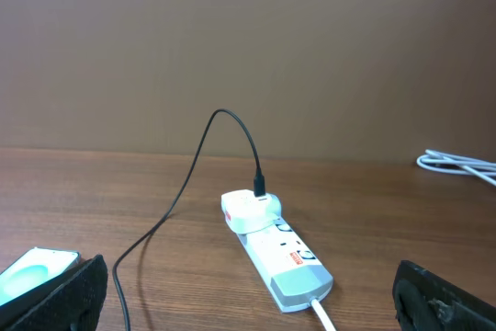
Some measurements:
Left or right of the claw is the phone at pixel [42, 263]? left
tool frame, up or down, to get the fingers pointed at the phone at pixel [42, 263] down
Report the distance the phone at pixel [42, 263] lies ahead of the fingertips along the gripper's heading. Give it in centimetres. about 19 centimetres
